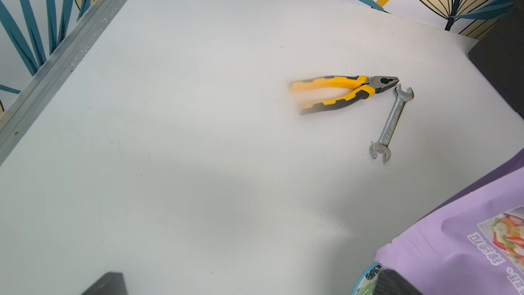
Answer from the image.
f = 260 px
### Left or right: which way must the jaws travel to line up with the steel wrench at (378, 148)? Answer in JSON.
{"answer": "right"}

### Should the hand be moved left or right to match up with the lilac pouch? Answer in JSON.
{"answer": "right"}

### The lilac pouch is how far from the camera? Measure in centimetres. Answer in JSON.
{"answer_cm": 16.6}

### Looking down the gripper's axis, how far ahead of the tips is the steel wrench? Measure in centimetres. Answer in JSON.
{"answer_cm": 24.3}

